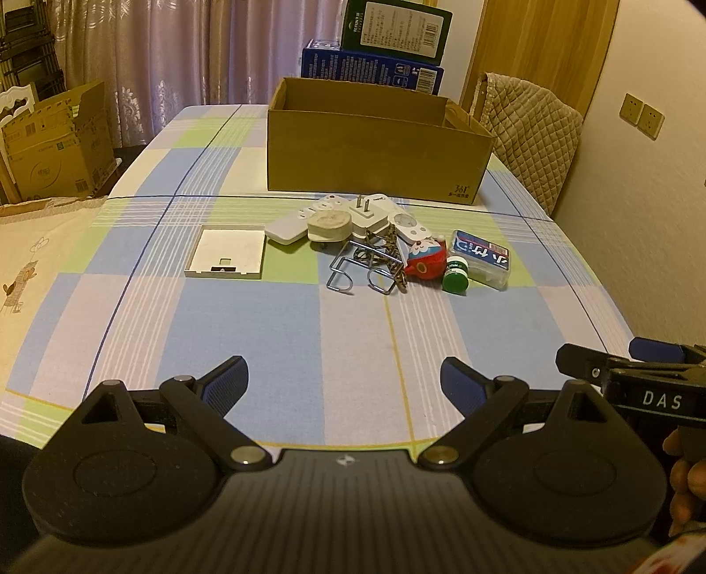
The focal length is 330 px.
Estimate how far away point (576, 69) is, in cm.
69.5
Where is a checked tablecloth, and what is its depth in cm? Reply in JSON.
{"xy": [247, 335], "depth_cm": 29.9}
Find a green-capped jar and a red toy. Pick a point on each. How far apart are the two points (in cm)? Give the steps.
Green-capped jar: pixel (455, 275), depth ≈ 35.7 cm
Red toy: pixel (426, 261), depth ≈ 35.2 cm
Difference in the image plane ≈ 3.9 cm
Depth difference = 35.7 − 35.2 = 0.5 cm
Distance = √(difference in the image plane² + depth difference²) = √(3.9² + 0.5²) = 3.9 cm
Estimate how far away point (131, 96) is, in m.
1.27
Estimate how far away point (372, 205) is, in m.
0.43
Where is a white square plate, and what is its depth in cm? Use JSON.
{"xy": [227, 256], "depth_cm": 36.8}
